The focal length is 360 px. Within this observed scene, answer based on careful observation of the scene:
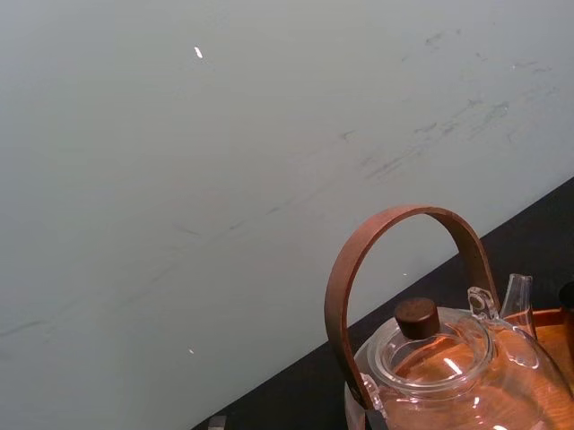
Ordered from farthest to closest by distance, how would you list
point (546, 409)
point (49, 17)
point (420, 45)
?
1. point (420, 45)
2. point (49, 17)
3. point (546, 409)

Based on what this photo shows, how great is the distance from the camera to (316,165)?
423 mm

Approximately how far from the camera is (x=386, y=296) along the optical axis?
475 mm

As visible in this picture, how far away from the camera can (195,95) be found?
375mm

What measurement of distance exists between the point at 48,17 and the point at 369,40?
330 millimetres

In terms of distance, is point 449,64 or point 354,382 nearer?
point 354,382

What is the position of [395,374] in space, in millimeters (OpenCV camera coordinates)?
(64, 97, 215)

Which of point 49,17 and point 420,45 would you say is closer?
point 49,17

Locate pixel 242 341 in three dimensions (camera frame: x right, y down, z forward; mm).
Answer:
(-59, 159, 445)

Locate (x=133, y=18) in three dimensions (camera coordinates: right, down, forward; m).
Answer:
(-0.155, -0.195, 0.348)

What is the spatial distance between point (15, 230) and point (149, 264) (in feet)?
0.444

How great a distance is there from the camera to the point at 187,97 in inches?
14.72

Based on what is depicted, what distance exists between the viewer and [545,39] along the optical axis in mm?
470

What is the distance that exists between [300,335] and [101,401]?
0.250 meters

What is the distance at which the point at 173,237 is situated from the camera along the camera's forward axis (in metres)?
0.399

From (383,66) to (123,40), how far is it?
0.285 metres

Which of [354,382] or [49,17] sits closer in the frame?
[354,382]

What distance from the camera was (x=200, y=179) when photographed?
0.394m

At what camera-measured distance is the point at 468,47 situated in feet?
1.453

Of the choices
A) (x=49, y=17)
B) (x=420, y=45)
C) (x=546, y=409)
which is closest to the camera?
(x=546, y=409)

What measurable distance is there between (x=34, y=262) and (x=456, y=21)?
55.5 cm

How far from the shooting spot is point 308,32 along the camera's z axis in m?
0.390

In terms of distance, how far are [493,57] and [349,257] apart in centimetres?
41.7
